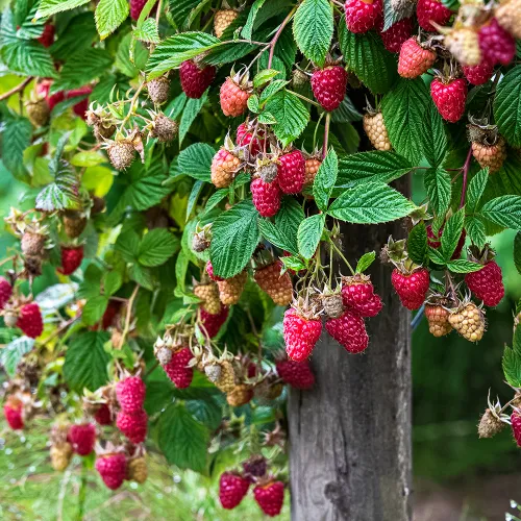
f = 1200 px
What's the as-the-crow-flies distance from the wooden post seen at 356,412 to the ripe red raspberry seen at 300,335? Round it. Write numbers in words.

Twenty-one centimetres.

Judging by the image, how wide do you think the green leaf seen at 371,204 is? Round it. Write numbers in words.

Two centimetres.

What's the actual width across the wooden post? Round it. Write numbers in words.

Eight centimetres.

gripper aperture needed for the ripe red raspberry seen at 300,335? Round it. Write numbers in words.

Two centimetres.

Please give distance of the green leaf seen at 371,204 from the thorny stem seen at 278,34. Round it. Write numbers in words.

Ten centimetres.

